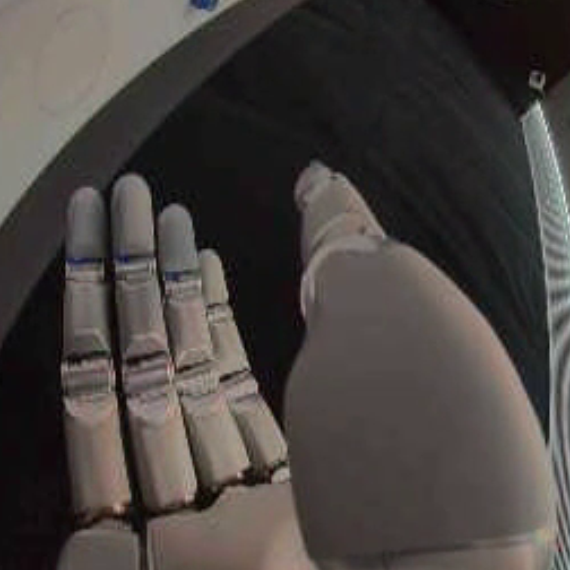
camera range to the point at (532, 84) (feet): 7
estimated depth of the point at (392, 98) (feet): 4
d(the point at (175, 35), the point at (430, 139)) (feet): 4
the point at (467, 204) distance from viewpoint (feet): 4
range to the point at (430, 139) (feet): 4
